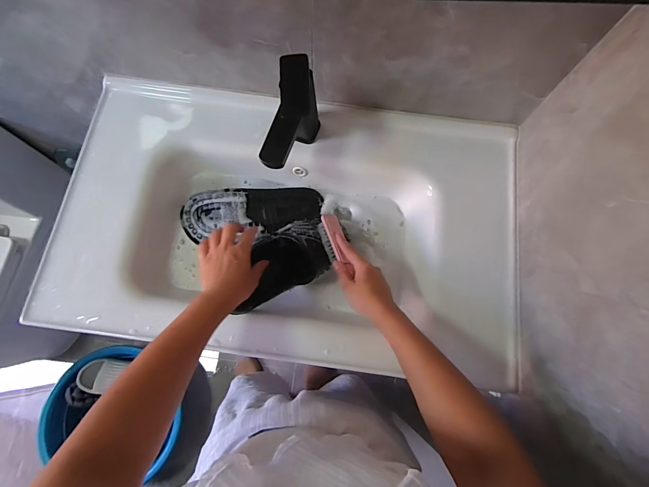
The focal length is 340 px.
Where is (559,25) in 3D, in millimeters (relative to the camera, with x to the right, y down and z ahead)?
(307, -285, 444)

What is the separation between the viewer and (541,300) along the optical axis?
50.3 centimetres

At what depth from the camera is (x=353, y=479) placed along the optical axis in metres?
0.27

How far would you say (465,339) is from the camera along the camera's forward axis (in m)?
0.57

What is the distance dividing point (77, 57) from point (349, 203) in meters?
0.58

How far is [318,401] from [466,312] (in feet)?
0.94

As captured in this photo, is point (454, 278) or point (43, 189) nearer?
point (454, 278)

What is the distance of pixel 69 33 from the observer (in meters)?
0.59

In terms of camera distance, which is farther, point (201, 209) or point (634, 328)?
point (201, 209)

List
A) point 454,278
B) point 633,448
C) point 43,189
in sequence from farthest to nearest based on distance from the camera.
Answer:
point 43,189 → point 454,278 → point 633,448

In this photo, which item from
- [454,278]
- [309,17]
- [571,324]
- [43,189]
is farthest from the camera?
[43,189]

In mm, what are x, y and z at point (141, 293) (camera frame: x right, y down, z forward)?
(-323, 88, 601)

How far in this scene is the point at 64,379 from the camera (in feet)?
3.83

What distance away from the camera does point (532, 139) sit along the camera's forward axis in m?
0.60

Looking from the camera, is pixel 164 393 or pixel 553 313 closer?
pixel 164 393

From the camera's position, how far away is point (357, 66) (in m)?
0.56

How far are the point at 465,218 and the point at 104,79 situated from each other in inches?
29.26

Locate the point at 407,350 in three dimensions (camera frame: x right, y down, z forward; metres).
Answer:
(0.108, 0.140, 0.445)

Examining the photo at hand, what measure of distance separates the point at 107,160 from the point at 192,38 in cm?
26.4

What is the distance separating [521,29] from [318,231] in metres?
0.41

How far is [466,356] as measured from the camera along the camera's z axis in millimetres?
566

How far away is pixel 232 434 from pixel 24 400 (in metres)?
1.40

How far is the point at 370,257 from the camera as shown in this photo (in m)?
0.66
